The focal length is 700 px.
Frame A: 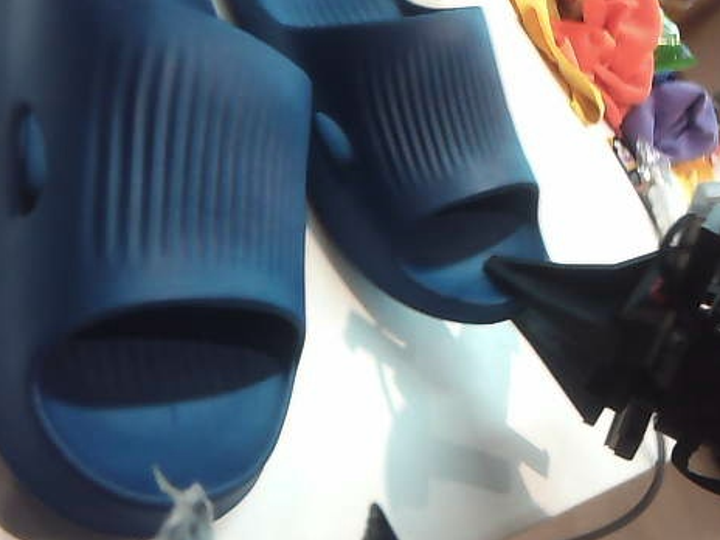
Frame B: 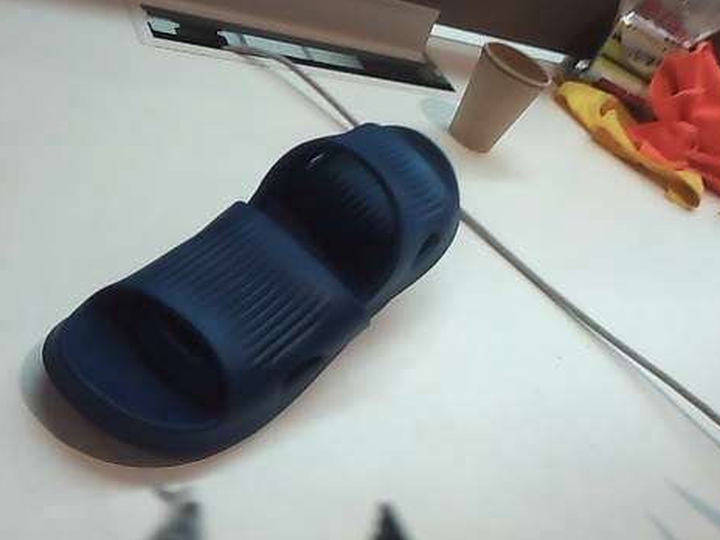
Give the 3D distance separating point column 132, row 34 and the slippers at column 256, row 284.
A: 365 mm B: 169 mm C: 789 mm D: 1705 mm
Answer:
A
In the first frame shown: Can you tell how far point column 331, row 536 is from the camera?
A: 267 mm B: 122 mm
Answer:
A
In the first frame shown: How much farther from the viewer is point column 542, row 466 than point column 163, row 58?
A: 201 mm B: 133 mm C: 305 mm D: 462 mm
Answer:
A
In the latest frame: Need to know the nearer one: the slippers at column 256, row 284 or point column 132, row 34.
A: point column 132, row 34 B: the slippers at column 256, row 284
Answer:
B
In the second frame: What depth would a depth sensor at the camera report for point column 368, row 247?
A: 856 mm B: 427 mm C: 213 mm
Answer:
B
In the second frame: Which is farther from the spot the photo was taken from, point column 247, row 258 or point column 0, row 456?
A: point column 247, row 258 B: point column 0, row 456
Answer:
A
